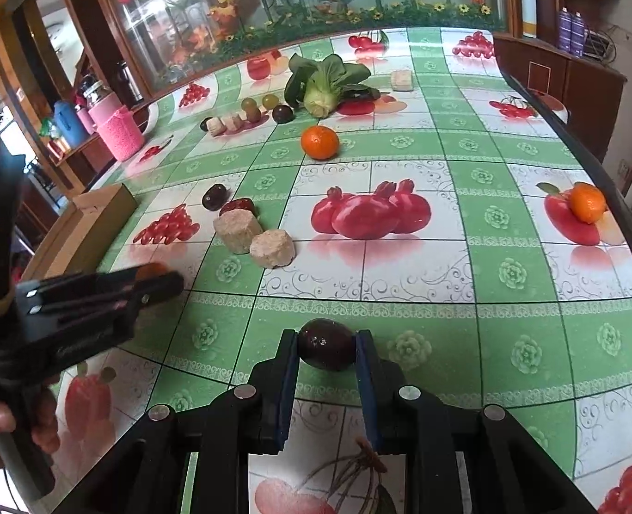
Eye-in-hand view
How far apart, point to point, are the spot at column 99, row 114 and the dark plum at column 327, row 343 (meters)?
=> 0.600 m
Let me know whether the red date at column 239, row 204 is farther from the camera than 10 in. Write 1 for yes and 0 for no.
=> 0
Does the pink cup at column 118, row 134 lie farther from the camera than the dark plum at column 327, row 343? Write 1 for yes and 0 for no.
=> 1
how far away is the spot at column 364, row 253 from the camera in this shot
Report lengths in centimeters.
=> Its depth is about 18.2 cm.
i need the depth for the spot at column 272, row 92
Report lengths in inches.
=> About 17.5 in.
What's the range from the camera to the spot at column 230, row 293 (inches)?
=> Its depth is about 7.4 in.
